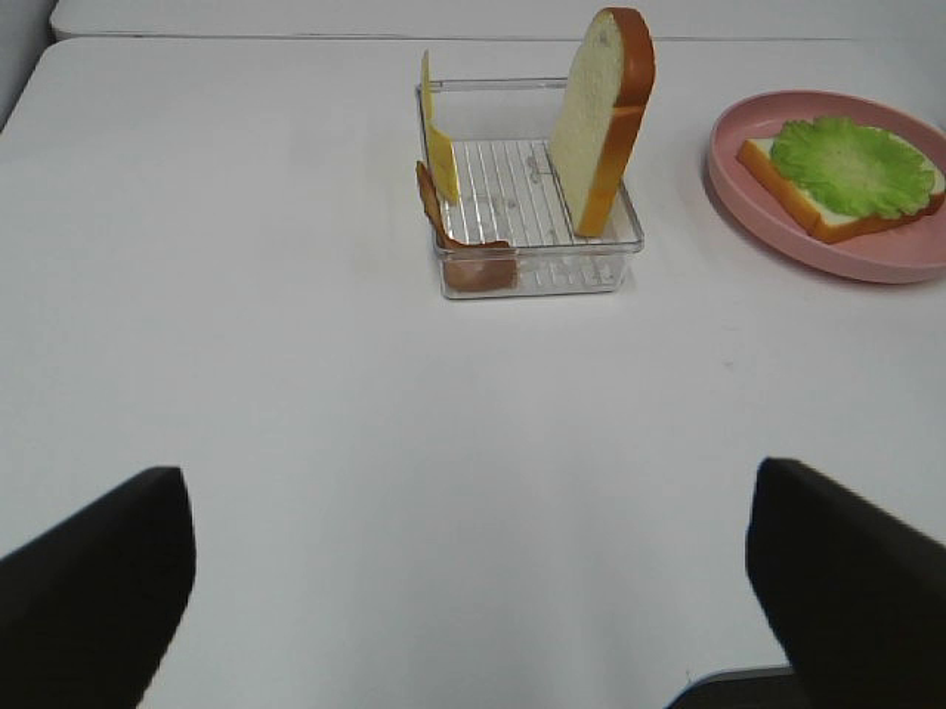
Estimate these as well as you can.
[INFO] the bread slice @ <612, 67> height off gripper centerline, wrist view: up: 5.9cm
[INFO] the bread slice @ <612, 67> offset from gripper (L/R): right: 9.4cm
